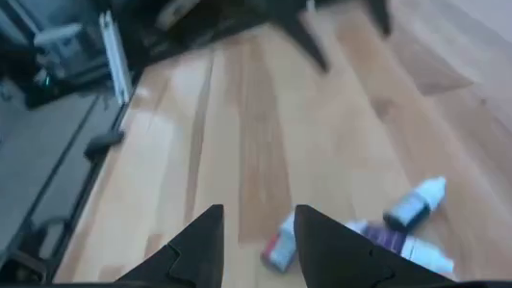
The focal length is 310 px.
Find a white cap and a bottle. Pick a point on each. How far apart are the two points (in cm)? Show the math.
White cap: pixel (431, 189), depth: about 20.2 cm
Bottle: pixel (409, 212), depth: about 19.4 cm
Offset in the image plane: about 2.3 cm
Depth offset = 20.2 - 19.4 = 0.8 cm
Total distance = sqrt(offset in the image plane^2 + depth offset^2) = sqrt(2.3^2 + 0.8^2) = 2.4 cm
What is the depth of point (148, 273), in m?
0.06
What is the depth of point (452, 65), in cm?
29.2
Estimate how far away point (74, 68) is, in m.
0.65
